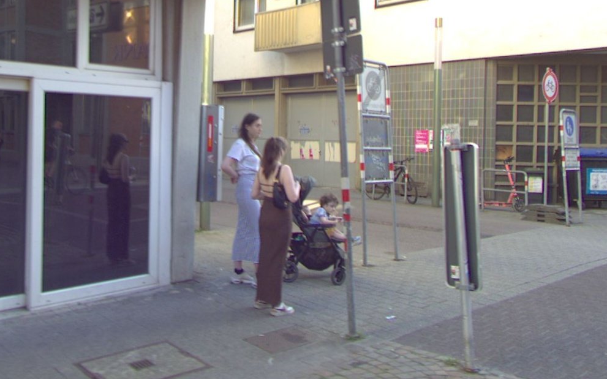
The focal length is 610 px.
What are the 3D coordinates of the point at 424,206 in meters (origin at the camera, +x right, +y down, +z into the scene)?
(2.69, 0.34, 15.04)

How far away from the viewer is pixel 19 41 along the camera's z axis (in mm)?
4806

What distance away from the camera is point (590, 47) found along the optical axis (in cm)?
1529

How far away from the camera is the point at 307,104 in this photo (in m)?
21.3

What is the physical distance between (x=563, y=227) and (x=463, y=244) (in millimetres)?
3260

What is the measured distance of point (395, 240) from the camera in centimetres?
990

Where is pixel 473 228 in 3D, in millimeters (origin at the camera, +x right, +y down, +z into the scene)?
(2887, 618, 11573)

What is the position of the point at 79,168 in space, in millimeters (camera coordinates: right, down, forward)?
(-2091, -177, 5439)

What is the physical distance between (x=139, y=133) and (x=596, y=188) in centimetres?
1296

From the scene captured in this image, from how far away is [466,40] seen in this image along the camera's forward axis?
16.9 m

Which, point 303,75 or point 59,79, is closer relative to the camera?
point 59,79

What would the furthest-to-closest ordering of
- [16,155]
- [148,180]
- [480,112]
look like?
[480,112] → [148,180] → [16,155]

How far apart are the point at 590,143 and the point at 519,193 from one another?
8.74 feet

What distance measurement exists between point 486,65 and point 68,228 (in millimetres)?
11831

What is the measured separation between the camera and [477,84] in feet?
55.3

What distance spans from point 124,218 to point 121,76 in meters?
2.03

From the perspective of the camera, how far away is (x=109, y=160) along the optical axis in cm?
701

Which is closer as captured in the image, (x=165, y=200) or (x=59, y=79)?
(x=59, y=79)

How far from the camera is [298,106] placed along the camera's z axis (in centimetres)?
2156

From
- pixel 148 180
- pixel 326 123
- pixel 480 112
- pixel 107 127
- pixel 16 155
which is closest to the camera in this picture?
pixel 16 155

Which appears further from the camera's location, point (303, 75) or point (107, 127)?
point (303, 75)

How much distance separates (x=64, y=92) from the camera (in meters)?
5.21

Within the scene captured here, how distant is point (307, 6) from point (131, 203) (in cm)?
1295
